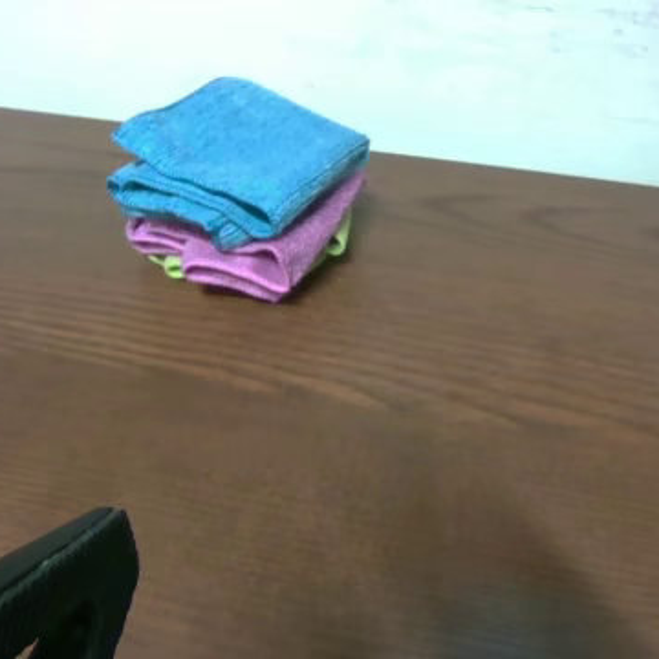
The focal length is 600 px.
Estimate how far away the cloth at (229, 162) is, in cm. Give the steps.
Real size ≈ 13.0 cm
Endpoints: (124, 123), (317, 196)
Size in the image = √((317 - 124)² + (196 - 123)²) = 206 px
Depth = focal length · real size / size in the image = 600 · 13.0 / 206 = 37.9 cm
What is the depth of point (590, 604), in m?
0.249
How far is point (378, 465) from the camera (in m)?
0.298
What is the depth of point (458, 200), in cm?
53.6
